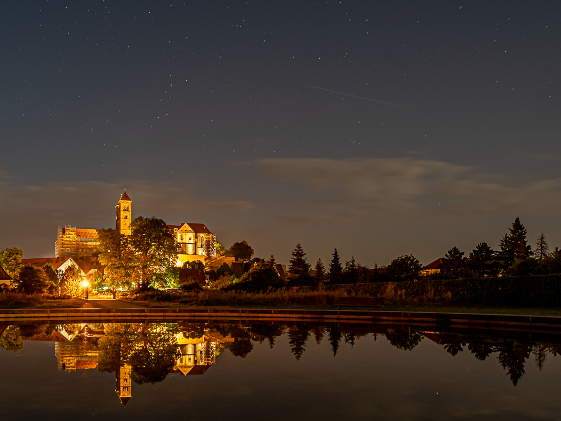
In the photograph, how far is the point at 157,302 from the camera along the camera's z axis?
1573 inches

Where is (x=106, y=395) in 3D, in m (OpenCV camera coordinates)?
(-2.98, 3.18, 9.82)

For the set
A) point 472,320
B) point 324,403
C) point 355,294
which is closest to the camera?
point 324,403

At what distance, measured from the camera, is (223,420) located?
865cm

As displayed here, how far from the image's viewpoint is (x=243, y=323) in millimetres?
24704

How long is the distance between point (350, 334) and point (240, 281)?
87.2 feet

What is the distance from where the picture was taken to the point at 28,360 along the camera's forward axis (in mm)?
13332

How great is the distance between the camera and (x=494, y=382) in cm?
1233

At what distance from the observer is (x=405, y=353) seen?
16.4 meters

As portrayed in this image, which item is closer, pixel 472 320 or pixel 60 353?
pixel 60 353

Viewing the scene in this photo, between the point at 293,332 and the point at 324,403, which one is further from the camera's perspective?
the point at 293,332

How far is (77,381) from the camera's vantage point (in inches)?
428

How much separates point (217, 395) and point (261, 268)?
125 ft

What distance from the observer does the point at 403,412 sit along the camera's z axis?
9649 mm

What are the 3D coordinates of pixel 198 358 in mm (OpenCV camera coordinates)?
(-2039, 3641, 14357)

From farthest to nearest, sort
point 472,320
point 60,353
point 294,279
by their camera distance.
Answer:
point 294,279
point 472,320
point 60,353

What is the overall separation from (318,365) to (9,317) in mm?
15474

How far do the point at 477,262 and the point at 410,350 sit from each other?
47041mm

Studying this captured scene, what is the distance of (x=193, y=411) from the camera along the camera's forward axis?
9.05 meters

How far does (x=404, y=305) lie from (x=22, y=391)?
2329cm

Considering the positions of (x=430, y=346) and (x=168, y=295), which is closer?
(x=430, y=346)

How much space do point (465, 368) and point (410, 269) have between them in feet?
167

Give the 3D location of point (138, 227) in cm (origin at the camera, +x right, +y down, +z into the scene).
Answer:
(-1474, 183, 5937)
